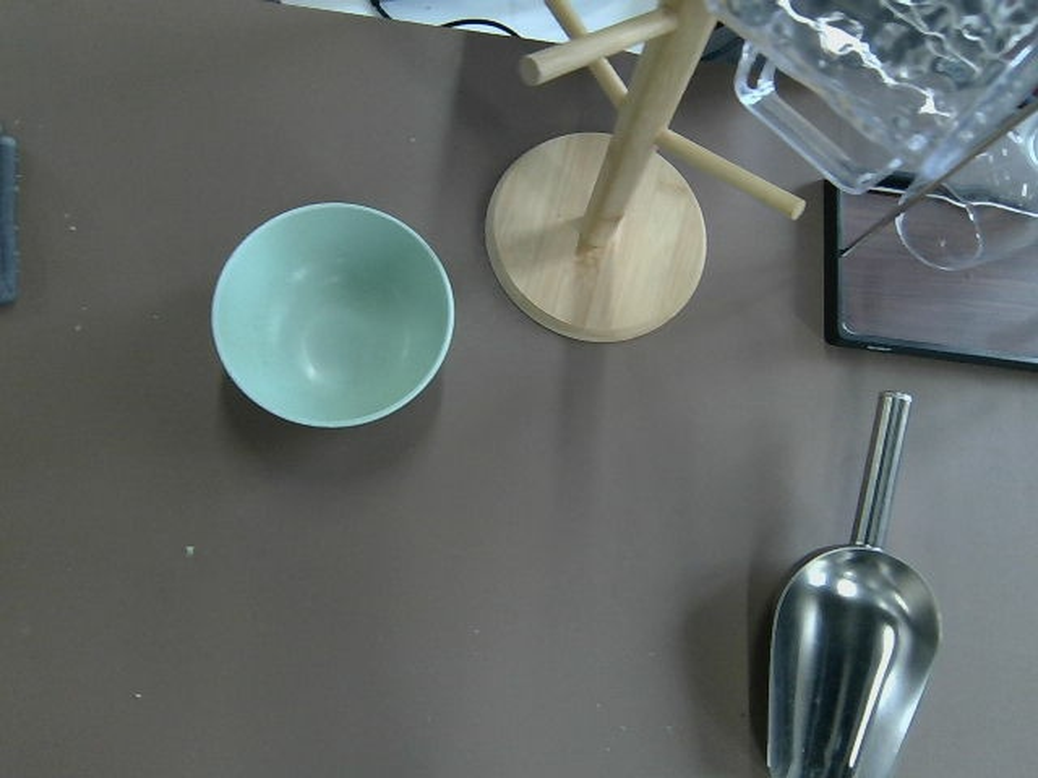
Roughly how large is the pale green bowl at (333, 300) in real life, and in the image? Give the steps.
Actual size: about 13.3 cm
Edges: (250, 397), (414, 233)
Apparent size = sqrt((414 - 250)^2 + (397 - 233)^2) = 232 px
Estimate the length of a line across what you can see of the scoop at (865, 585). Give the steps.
Actual size: about 7.8 cm
Edges: (788, 583), (929, 587)
Apparent size = sqrt((929 - 788)^2 + (587 - 583)^2) = 141 px
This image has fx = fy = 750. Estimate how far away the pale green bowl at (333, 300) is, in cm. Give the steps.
Distance = focal length * actual size / apparent size = 750 * 13.3 / 232 = 43.0 cm
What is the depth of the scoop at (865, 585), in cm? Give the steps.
Distance = focal length * actual size / apparent size = 750 * 7.8 / 141 = 41.5 cm
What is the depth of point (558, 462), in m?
0.47
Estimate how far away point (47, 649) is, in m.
0.42
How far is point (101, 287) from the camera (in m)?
0.47
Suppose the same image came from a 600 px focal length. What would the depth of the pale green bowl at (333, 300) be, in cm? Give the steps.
Distance = focal length * actual size / apparent size = 600 * 13.3 / 232 = 34.4 cm
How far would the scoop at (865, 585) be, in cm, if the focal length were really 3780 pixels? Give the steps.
Distance = focal length * actual size / apparent size = 3780 * 7.8 / 141 = 209.1 cm
